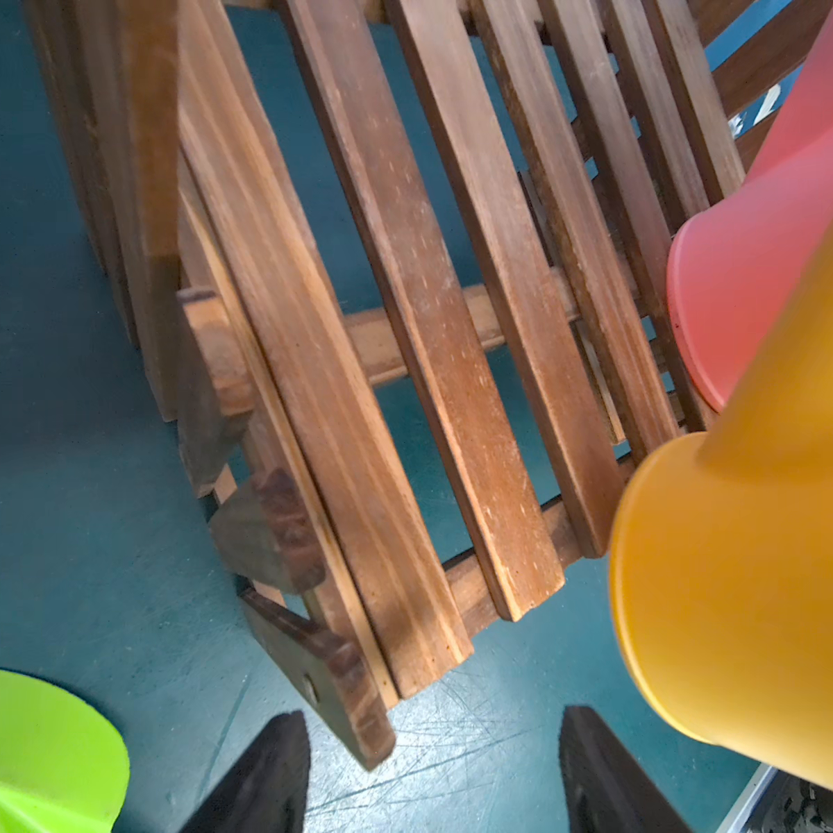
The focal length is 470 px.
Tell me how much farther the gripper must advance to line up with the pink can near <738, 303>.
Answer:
About 11.5 cm.
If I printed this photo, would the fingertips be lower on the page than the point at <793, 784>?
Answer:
No.
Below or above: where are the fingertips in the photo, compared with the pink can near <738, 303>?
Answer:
Below.
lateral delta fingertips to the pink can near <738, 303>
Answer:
Right: 11.2 cm.
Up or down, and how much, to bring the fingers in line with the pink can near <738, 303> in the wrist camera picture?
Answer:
Up: 5.2 cm.
